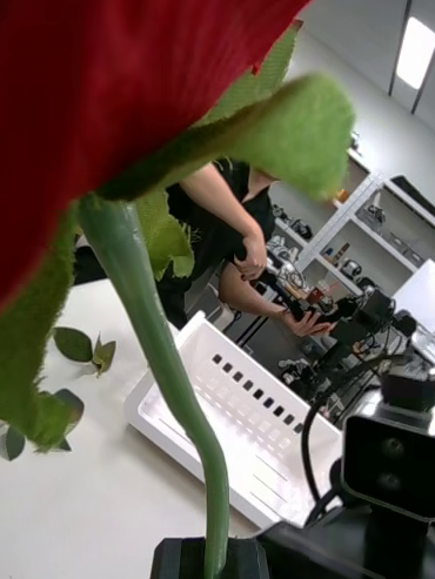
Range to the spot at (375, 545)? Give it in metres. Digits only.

0.20

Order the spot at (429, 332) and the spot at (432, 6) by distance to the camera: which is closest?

spot at (429, 332)

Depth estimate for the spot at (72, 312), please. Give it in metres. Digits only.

0.77

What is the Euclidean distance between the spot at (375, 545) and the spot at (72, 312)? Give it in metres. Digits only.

0.66

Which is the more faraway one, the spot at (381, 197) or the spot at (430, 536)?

spot at (381, 197)

